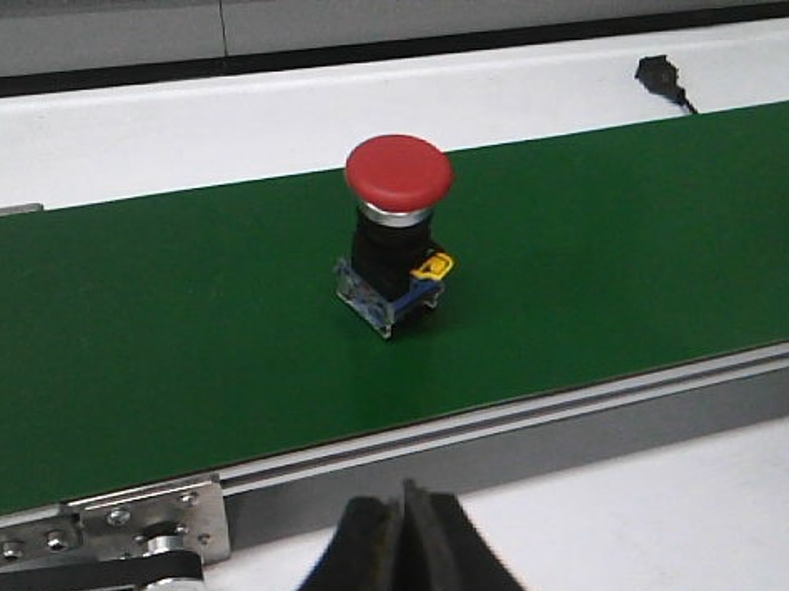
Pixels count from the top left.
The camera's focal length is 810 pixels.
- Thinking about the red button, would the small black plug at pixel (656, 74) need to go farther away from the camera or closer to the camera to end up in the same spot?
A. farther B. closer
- B
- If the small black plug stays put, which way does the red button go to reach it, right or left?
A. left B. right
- B
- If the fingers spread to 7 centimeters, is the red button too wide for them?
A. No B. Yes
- A
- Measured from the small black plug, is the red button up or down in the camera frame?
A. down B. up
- A
